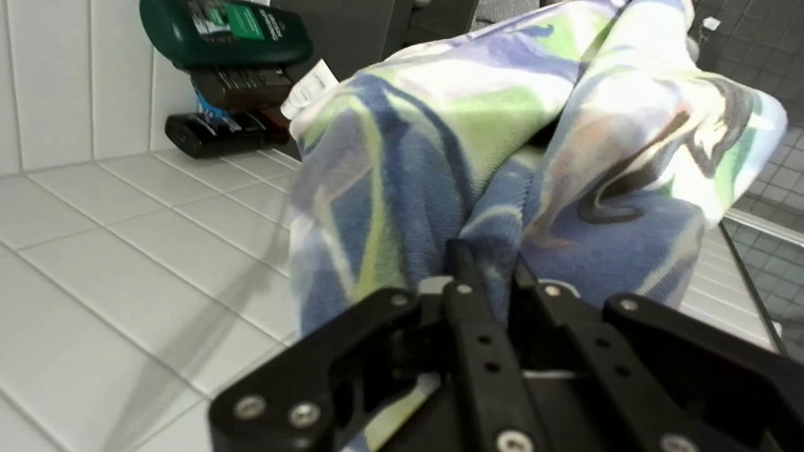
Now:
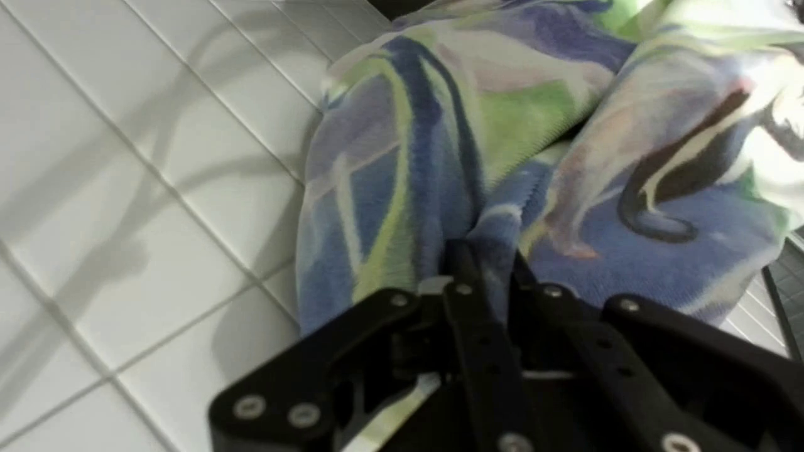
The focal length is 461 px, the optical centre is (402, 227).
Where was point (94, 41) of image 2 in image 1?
[87, 264]
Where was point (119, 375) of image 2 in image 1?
out of view
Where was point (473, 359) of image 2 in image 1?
on the gripper
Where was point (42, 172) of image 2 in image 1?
[51, 362]
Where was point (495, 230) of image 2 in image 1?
moved
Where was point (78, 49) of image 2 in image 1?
[75, 273]
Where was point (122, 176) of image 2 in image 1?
[107, 350]
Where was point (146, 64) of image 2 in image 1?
[124, 268]
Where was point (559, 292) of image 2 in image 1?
on the gripper
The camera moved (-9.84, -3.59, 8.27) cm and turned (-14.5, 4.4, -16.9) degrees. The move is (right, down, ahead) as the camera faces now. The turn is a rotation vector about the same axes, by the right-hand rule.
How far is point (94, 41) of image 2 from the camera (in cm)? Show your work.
In image 1: (87, 264)
Lens distortion: small
Without the rotation = (87, 264) rotated by (14.5, -4.4, 16.9) degrees = (40, 38)
Shift in x = 40 - 94 = -54 px
Pixels from centre = 40 - 402 = -362 px
Depth = (focal length · move right - pixels from centre · move ahead) / shift = (461 · (-9.84) - (-362) · 8.27) / (-54) = (-4536.24 - (-2993.74)) / (-54) = -1542.5 / (-54) = 28.6 cm
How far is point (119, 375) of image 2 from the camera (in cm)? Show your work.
In image 1: out of view, so can't triangulate
Depth ≈ 17.8 cm
